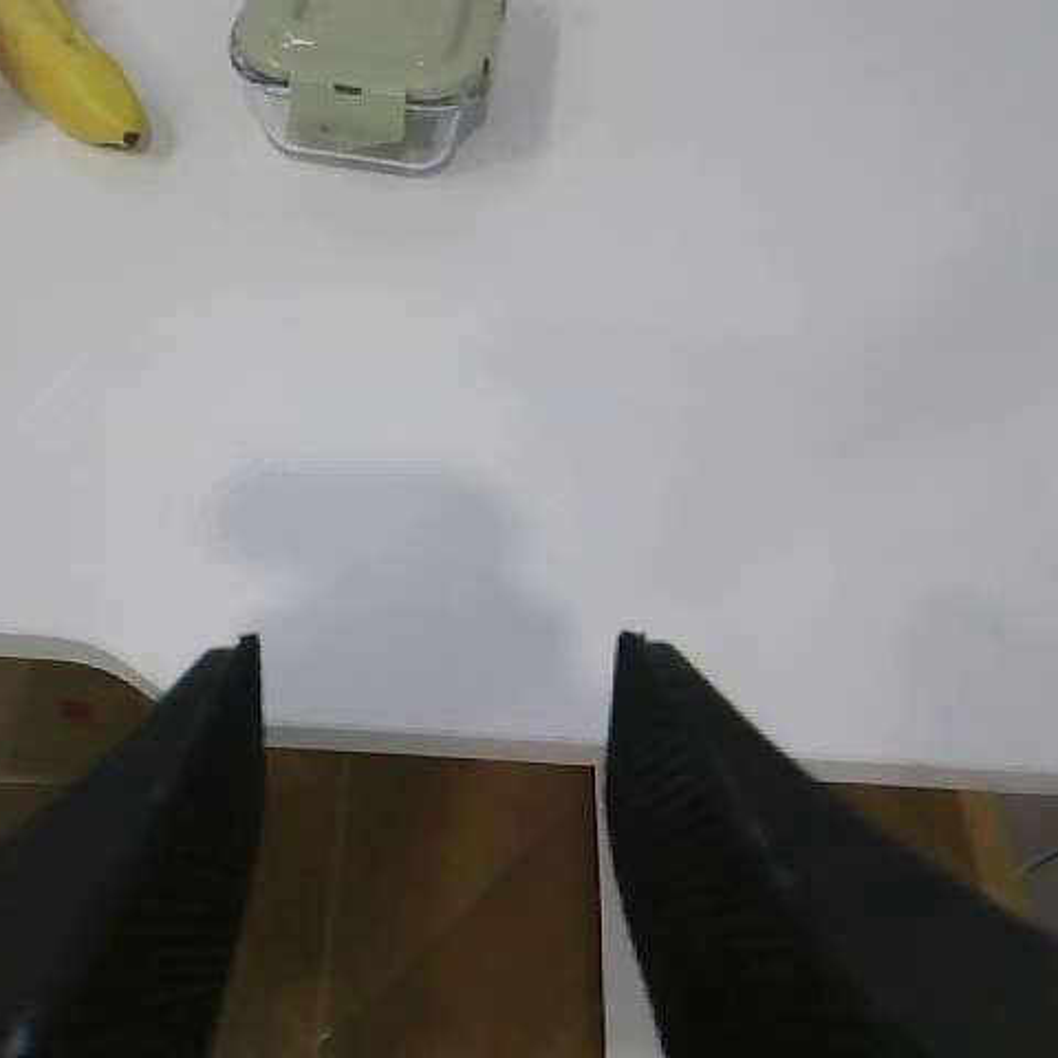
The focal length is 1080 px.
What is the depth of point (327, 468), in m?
0.374
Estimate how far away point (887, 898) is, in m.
0.072
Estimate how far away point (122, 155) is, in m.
0.462
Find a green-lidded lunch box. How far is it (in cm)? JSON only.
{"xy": [364, 80], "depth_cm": 41.5}
